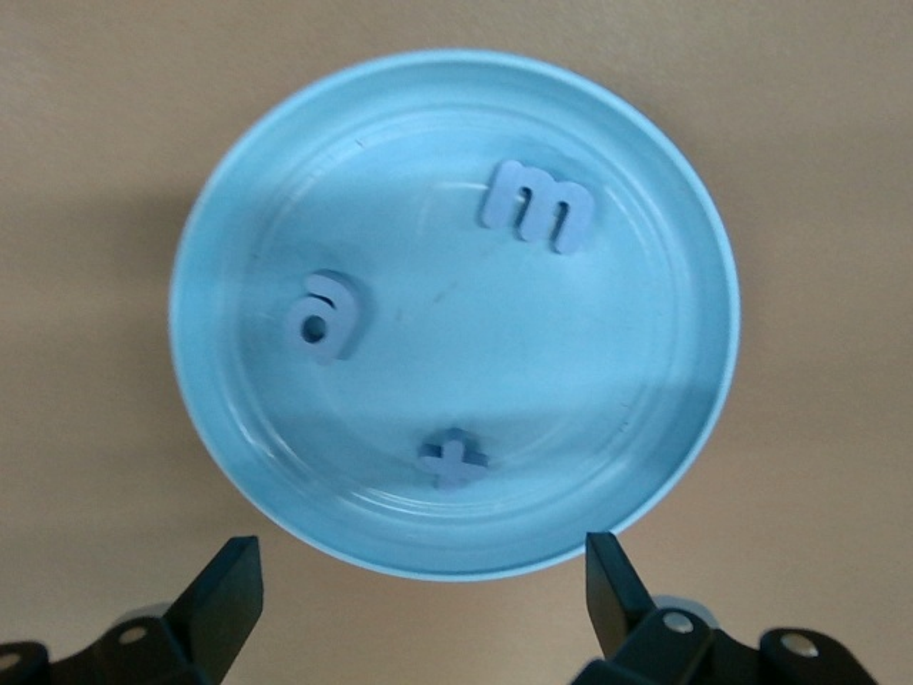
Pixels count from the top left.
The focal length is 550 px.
To get the blue plate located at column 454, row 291 straight ahead of the gripper, up or down in its camera view?
Answer: Up.
Project the fingertip-to-blue plate vector onto the approach axis: how long is it?
Answer: About 5.0cm.
Tell me the sideways offset of the blue plate relative to the end effector.
Answer: 0.9cm right.
